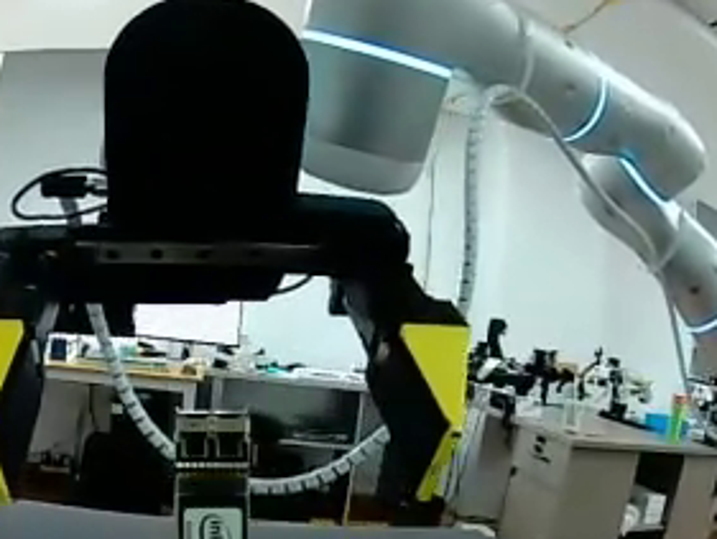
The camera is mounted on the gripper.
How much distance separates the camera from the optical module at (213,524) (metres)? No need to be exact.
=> 0.10
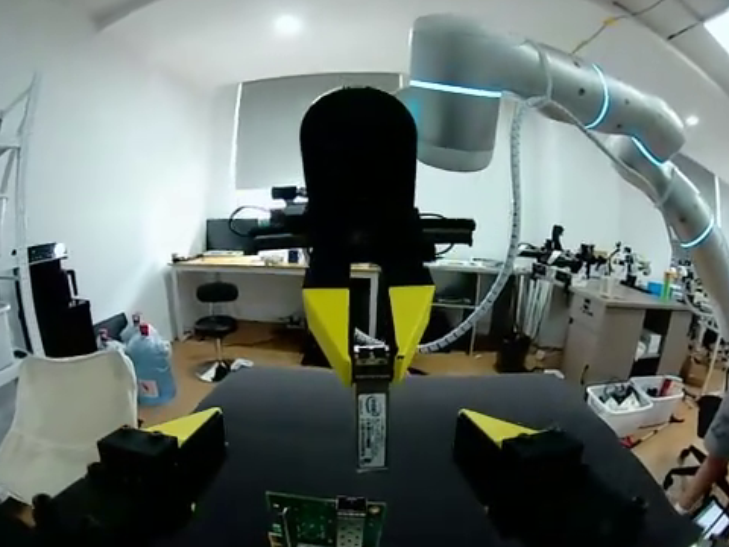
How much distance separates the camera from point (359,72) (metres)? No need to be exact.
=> 2.70
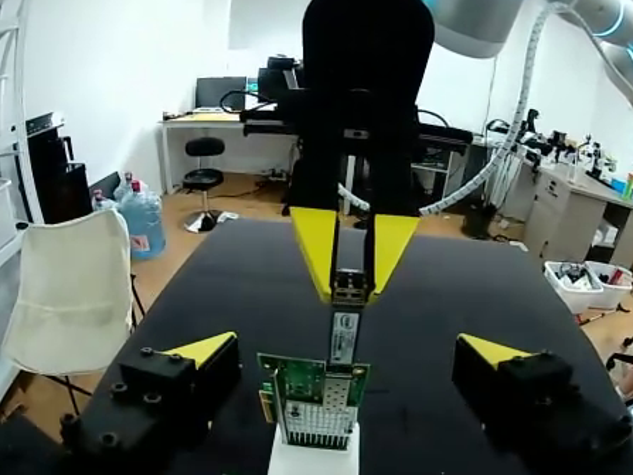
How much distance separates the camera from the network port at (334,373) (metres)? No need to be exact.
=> 0.16
